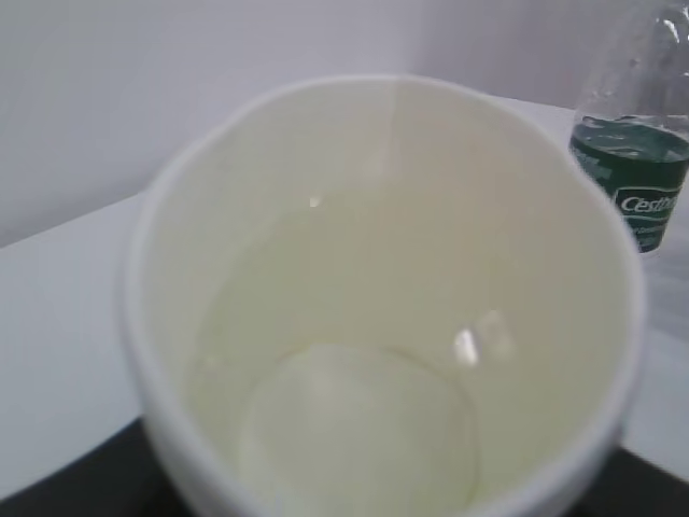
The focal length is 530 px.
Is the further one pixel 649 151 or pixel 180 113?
pixel 180 113

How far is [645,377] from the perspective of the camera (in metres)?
0.237

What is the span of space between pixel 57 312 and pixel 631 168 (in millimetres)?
300

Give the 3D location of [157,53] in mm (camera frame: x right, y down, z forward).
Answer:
(-138, -139, 395)

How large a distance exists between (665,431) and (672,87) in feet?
0.491

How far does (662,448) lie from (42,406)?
253mm

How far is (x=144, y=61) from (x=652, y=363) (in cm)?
37.2

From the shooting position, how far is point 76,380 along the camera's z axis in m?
0.242

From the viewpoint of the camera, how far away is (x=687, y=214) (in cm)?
36.5

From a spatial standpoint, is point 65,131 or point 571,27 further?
point 571,27

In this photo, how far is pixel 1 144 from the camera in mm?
338

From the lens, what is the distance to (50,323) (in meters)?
0.275

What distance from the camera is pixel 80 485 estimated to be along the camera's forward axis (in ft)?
0.210

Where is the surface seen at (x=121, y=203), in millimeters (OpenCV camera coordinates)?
(-163, -28, 388)

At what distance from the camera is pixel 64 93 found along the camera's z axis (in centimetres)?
35.4

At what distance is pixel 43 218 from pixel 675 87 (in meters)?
0.393

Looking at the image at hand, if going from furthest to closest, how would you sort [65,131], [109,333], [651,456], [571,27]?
[571,27] → [65,131] → [109,333] → [651,456]

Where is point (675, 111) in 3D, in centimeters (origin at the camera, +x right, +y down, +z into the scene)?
(15.2, -5.9, 24.5)

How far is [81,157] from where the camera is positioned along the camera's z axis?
38.4 cm

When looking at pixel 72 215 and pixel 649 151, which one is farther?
pixel 72 215

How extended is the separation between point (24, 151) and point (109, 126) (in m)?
0.060

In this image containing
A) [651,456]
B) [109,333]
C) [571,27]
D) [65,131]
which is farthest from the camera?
[571,27]

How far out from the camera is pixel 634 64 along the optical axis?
24.7cm
